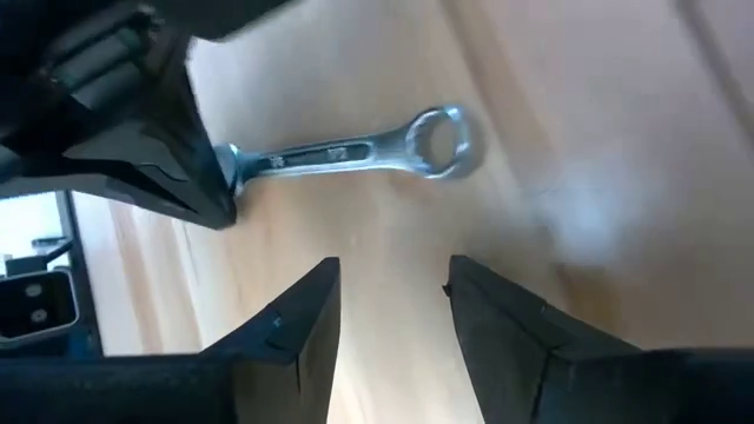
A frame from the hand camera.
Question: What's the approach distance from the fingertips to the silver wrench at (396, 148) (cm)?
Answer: 2.4 cm

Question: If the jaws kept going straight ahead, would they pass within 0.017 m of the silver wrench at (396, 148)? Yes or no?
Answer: no

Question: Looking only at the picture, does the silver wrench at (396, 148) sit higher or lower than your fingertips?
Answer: higher

